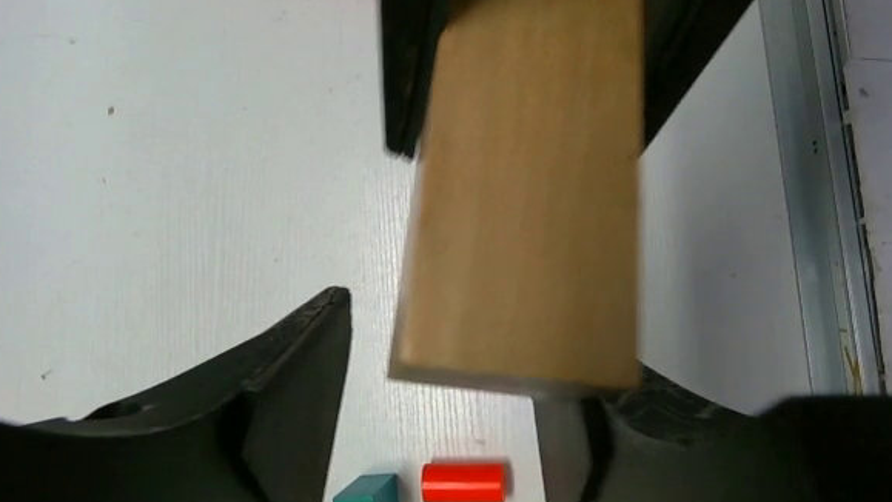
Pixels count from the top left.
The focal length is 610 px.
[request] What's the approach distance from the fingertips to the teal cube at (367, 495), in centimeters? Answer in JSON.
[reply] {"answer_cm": 2.4}
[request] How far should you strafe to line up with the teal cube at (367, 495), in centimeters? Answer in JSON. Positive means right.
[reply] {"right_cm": -4.8}
